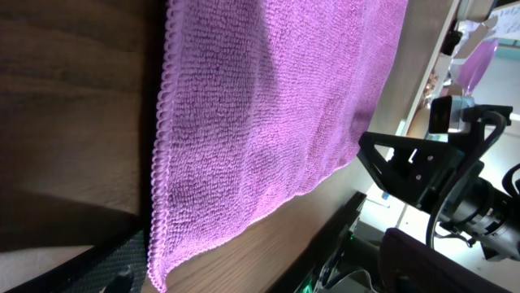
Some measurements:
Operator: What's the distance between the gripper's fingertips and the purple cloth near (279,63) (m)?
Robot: Measured at the fingertips, my distance to the purple cloth near (279,63) is 0.077 m.
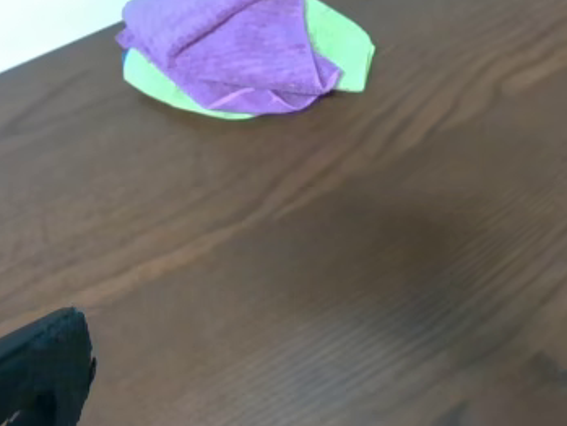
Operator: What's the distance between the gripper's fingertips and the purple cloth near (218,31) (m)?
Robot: Measured at the fingertips, my distance to the purple cloth near (218,31) is 0.402 m.
